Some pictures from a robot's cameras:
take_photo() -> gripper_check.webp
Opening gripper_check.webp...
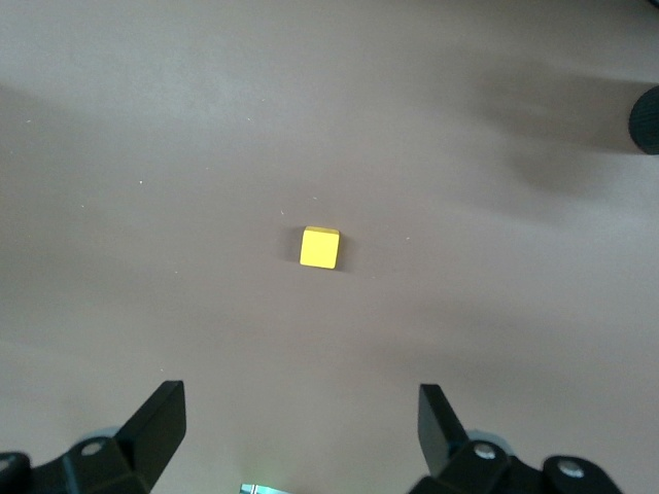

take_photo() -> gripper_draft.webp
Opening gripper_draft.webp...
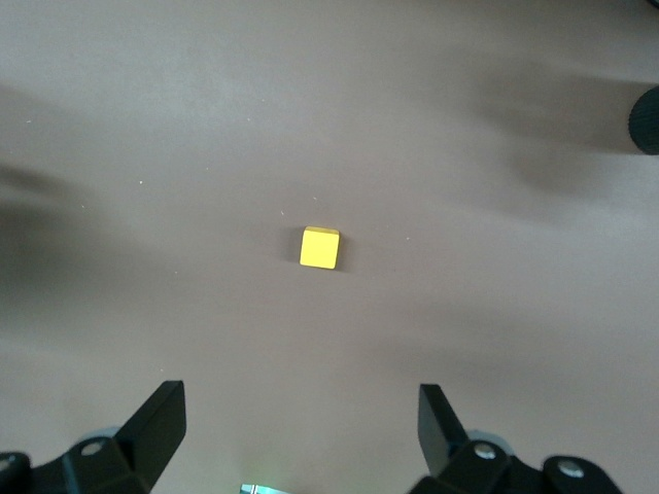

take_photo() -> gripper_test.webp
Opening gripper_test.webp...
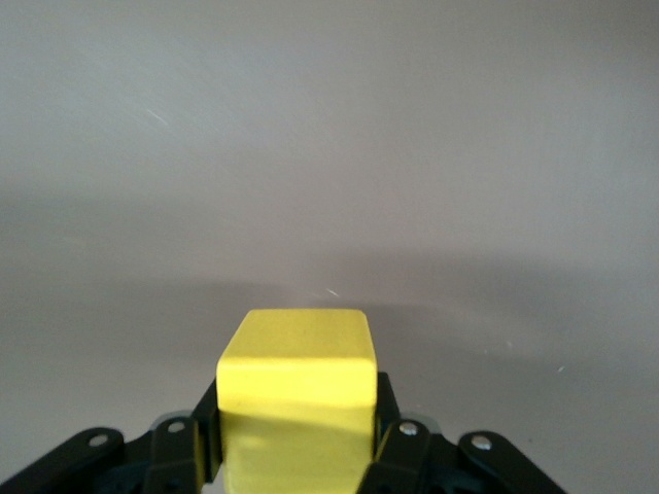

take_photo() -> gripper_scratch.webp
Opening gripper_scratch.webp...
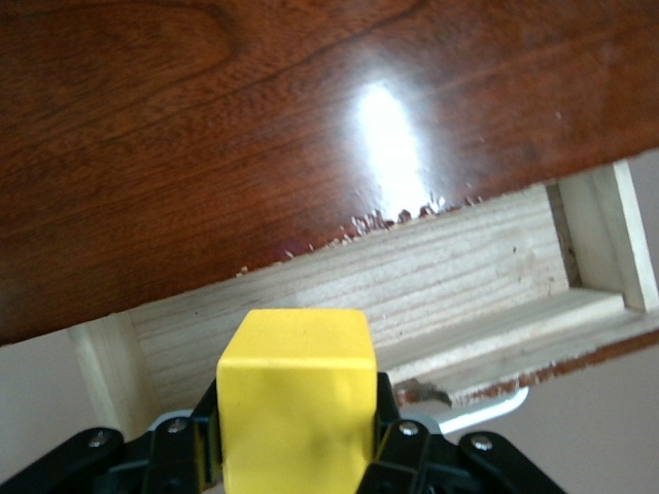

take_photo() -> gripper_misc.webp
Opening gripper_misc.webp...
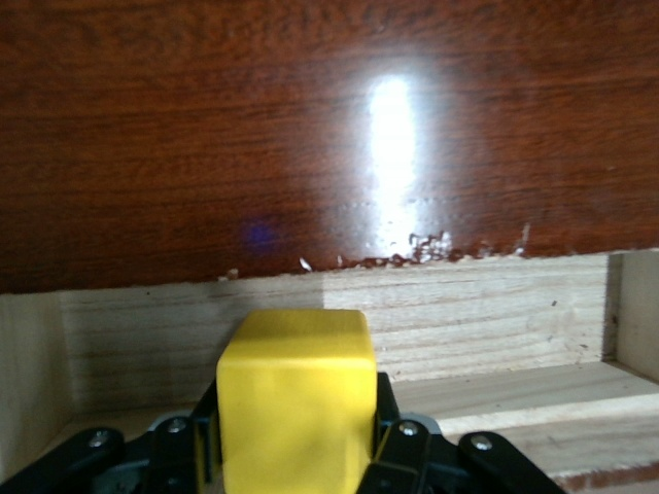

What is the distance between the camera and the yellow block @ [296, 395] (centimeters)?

12.2 cm

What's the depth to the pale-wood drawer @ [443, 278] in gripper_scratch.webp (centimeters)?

27.5 cm

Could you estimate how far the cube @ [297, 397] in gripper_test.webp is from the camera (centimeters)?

12.2 cm

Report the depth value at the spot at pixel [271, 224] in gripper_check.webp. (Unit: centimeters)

60.5 cm

